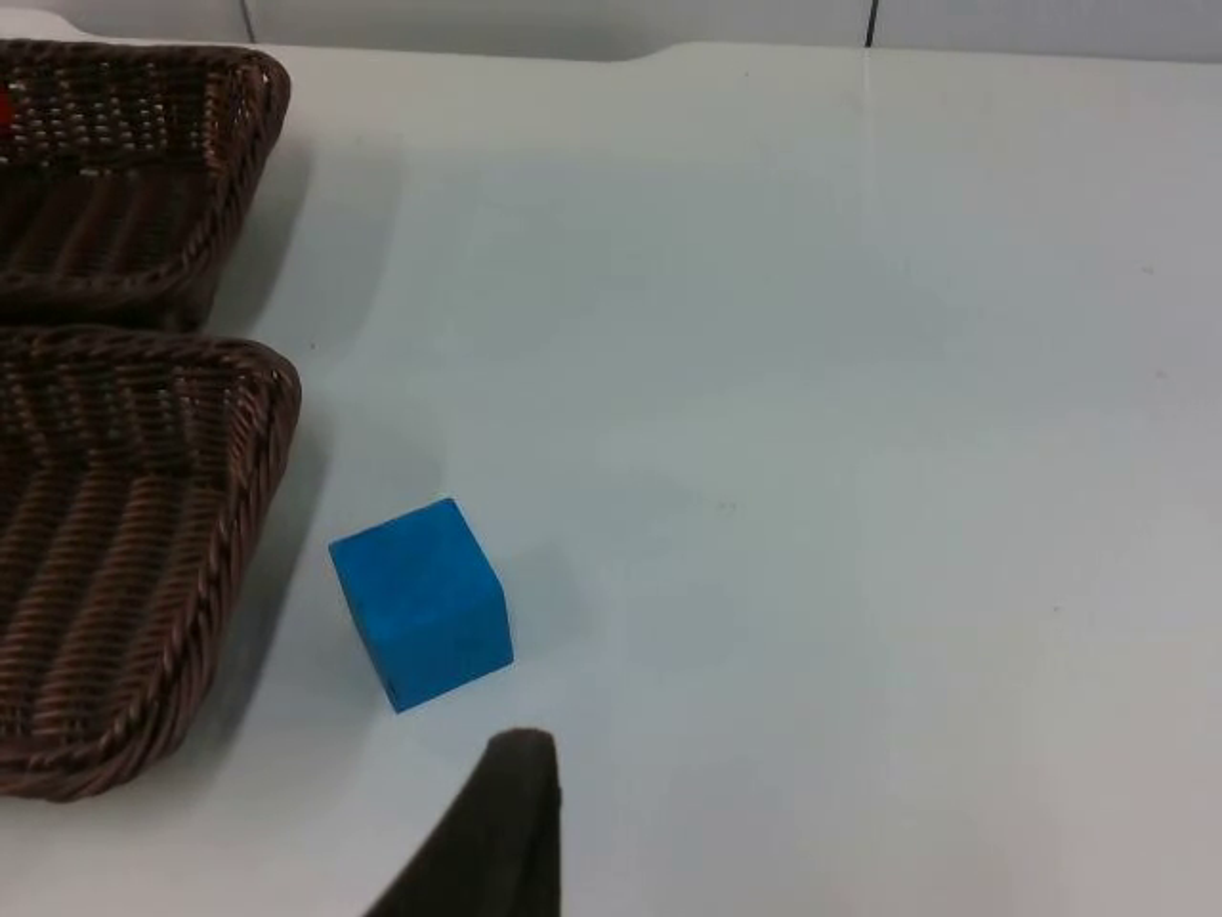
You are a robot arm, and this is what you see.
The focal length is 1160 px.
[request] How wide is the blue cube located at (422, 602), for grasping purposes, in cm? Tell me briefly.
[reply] Width-wise, the blue cube located at (422, 602) comes in at 5.2 cm.
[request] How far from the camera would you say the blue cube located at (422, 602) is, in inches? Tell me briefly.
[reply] In this image, the depth of the blue cube located at (422, 602) is roughly 16.0 in.
